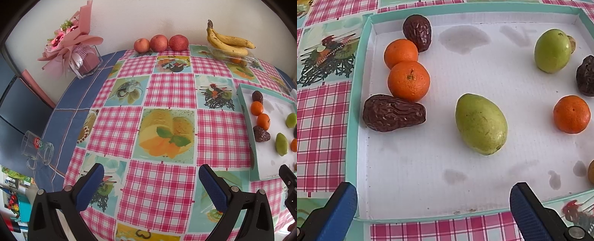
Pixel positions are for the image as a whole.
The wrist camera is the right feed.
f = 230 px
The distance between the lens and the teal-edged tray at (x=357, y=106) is 20 cm.
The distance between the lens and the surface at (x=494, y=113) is 18 cm.
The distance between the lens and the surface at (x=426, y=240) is 17 cm.
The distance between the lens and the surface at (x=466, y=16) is 27 cm.
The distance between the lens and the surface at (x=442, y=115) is 22 cm.
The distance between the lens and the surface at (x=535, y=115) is 22 cm.
